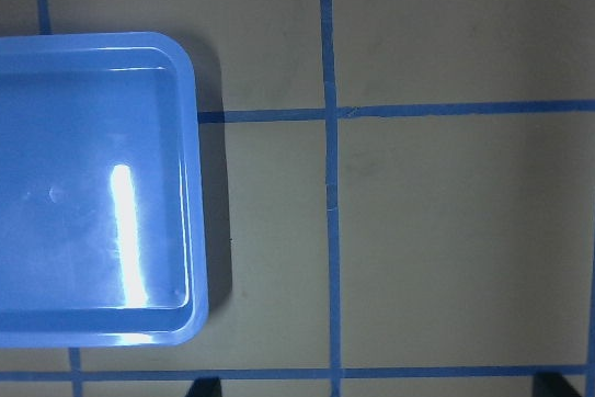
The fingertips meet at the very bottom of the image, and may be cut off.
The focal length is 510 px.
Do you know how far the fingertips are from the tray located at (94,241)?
38.3 cm.

